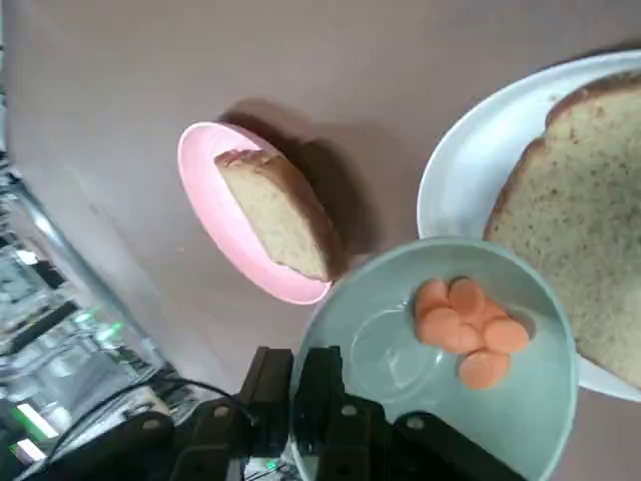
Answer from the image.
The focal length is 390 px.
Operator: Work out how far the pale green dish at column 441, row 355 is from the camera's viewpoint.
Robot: 0.181 meters
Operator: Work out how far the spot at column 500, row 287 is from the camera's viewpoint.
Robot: 0.158 meters
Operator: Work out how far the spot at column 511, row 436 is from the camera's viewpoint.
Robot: 0.156 meters
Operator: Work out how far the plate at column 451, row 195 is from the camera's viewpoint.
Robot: 0.223 meters
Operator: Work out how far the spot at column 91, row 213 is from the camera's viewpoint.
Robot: 0.933 meters
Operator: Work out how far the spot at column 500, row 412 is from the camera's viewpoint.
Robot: 0.164 meters
